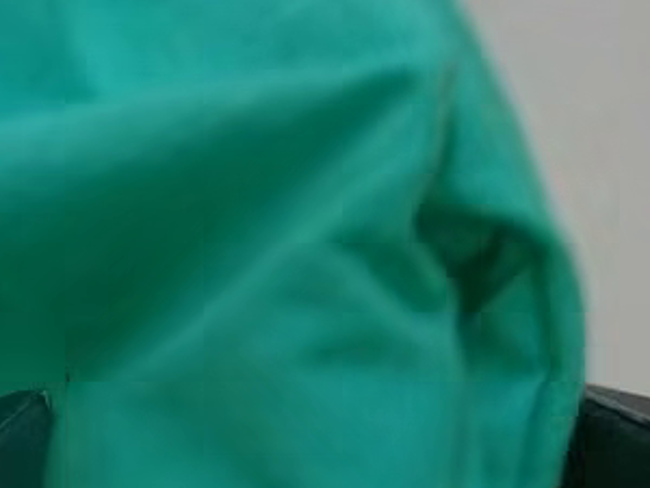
Operator: What's the camera's distance to the surface at (235, 178)? Measure in centimeters. A rough figure will do. Answer in a sentence.
Robot: The surface at (235, 178) has a depth from the camera of 9 cm.
Operator: Say the depth of the surface at (304, 163). Measure in centimeters. A rough figure will do. Answer in a sentence.
Robot: The z-distance from the camera to the surface at (304, 163) is 9 cm.
Operator: Compute the depth of the surface at (154, 150) in camera coordinates. Measure in centimeters. A rough figure will do. Tell me briefly.
Robot: The surface at (154, 150) sits 9 cm from the camera.
Operator: Tell me the distance from the camera to the surface at (85, 354). Measure in centimeters. A rough figure will do. Answer in a sentence.
Robot: From the lens, the surface at (85, 354) is about 9 cm away.
Operator: How far does the camera sit from the surface at (477, 345)? Measure in centimeters. A rough figure will do. Answer in a sentence.
Robot: Along the camera's viewing axis, the surface at (477, 345) is 9 cm out.
Operator: What distance is the surface at (239, 61) from the camera at? Measure in centimeters. A rough figure will do. Answer in a sentence.
Robot: The range from the camera to the surface at (239, 61) is 10 cm.
Operator: What's the distance from my viewpoint to the surface at (228, 478)? Measure in centimeters. A rough figure will do. Answer in a sentence.
Robot: The estimated depth of the surface at (228, 478) from the camera is 8 cm.
